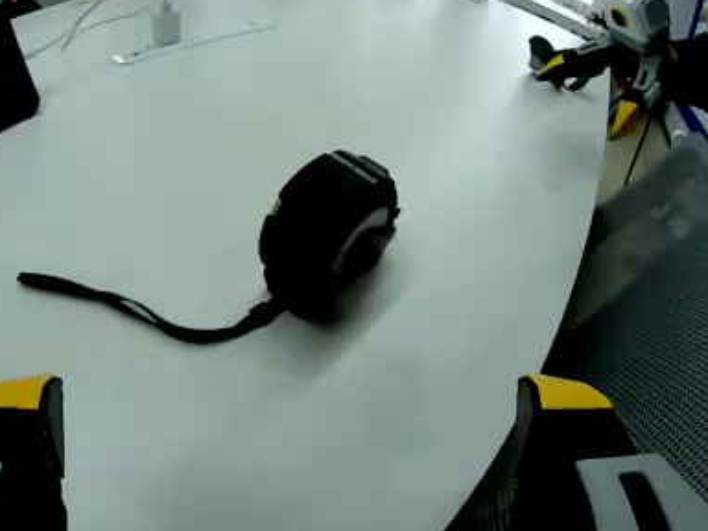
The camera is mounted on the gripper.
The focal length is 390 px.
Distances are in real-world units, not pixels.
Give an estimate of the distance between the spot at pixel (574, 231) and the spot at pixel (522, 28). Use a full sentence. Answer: Measured point to point, the spot at pixel (574, 231) and the spot at pixel (522, 28) are 1169 mm apart.
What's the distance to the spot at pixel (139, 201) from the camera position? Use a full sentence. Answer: The camera sees the spot at pixel (139, 201) at a depth of 274 mm.
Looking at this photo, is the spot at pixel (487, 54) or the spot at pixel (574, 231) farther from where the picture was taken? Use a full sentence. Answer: Between the spot at pixel (487, 54) and the spot at pixel (574, 231), the one lying at greater depth is the spot at pixel (487, 54).
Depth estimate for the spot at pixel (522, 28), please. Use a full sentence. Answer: Seen from the camera, the spot at pixel (522, 28) lies at a depth of 1121 mm.
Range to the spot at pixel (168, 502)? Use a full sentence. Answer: Looking through the camera, the spot at pixel (168, 502) is about 151 mm away.
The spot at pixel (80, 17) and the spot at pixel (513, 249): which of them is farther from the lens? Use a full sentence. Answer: Of the spot at pixel (80, 17) and the spot at pixel (513, 249), the more remote from the camera is the spot at pixel (80, 17).
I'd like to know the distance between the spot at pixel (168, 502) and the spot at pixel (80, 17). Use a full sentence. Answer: The distance from the spot at pixel (168, 502) to the spot at pixel (80, 17) is 914 mm.
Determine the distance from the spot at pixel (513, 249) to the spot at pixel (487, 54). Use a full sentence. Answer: The spot at pixel (513, 249) and the spot at pixel (487, 54) are 623 mm apart.
